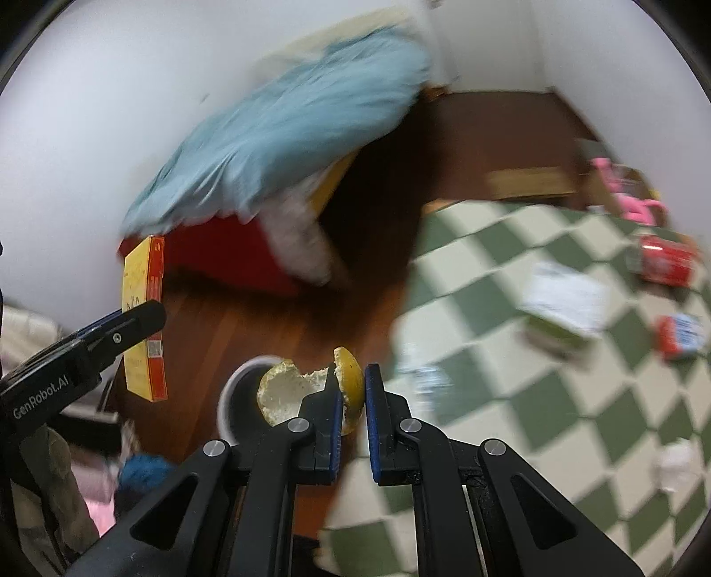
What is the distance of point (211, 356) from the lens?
1059 mm

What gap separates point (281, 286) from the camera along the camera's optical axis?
0.91 meters

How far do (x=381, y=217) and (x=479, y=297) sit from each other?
2.856 ft

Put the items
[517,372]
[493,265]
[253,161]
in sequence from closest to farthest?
[517,372], [493,265], [253,161]

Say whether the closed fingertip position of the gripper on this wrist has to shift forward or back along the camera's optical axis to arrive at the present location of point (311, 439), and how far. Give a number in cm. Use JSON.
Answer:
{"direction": "back", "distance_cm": 5.5}

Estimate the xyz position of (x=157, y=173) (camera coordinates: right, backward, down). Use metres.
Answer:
(-1.267, -1.291, -0.830)

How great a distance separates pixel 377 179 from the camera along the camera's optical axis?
1.28 meters

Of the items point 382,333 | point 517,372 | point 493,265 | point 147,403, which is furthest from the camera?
point 147,403

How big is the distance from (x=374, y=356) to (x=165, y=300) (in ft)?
4.88

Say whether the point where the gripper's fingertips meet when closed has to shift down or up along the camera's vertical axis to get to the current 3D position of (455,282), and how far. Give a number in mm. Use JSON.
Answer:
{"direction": "up", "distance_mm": 62}

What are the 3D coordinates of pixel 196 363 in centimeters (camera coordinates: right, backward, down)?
(-70.9, -107.3, 28.0)

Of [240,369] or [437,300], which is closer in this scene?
[437,300]

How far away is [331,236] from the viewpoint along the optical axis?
1.16 metres

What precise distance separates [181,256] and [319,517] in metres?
1.14

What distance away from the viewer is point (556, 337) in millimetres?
226

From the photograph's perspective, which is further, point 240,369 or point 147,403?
point 147,403

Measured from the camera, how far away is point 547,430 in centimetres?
20.5

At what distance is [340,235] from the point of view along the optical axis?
1143mm

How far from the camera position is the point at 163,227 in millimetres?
862

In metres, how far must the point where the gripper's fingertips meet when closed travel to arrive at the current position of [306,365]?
0.77

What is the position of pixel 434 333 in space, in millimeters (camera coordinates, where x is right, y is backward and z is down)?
(96, -315, 37)

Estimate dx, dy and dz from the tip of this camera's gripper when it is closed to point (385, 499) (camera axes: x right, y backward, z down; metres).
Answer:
(0.033, -0.103, 0.172)

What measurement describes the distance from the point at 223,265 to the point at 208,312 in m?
0.42

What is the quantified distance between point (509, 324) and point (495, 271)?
0.254 feet

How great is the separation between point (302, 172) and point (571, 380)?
62.1 centimetres

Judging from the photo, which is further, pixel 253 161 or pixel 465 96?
pixel 465 96

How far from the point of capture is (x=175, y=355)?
1164 mm
